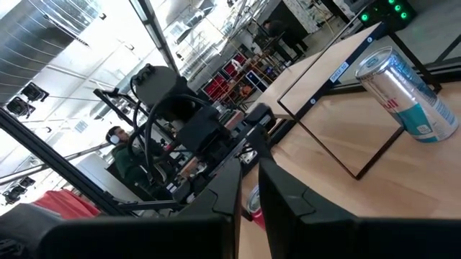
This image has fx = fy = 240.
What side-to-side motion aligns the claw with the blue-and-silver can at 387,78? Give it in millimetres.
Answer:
180 mm to the right to line up with the blue-and-silver can at 387,78.
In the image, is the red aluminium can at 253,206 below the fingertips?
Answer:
Yes.
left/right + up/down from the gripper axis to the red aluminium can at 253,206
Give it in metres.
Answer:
In gripper coordinates, pointing the fingers straight at the red aluminium can at 253,206 calls for a shift of 0.019 m to the right and 0.135 m down.
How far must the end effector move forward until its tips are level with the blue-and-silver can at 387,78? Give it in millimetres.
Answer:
Approximately 190 mm.
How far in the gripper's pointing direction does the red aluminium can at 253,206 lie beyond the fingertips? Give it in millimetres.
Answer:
Roughly 142 mm ahead of the tips.
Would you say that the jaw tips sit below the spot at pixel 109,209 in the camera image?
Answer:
No.
